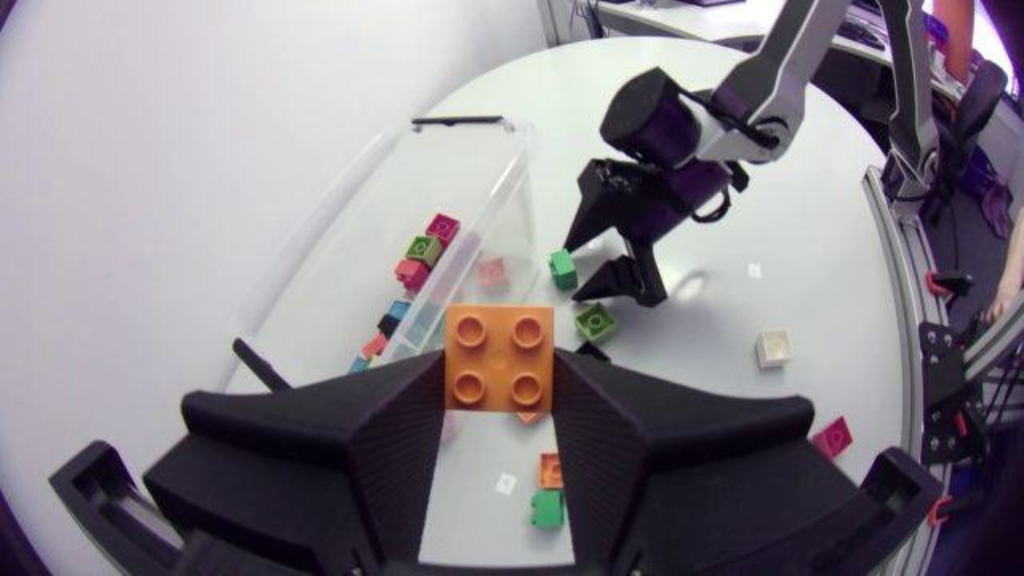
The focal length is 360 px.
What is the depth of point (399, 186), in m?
0.398
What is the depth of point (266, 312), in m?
0.278
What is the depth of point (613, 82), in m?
0.651
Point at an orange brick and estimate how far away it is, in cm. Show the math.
Pixel: (500, 343)
Opposite edges: (498, 304), (498, 411)
Size in the image = 411 - 304 = 107 px
Actual size ≈ 3.1 cm
Distance = focal length * actual size / size in the image = 360 * 3.1 / 107 = 10.4 cm
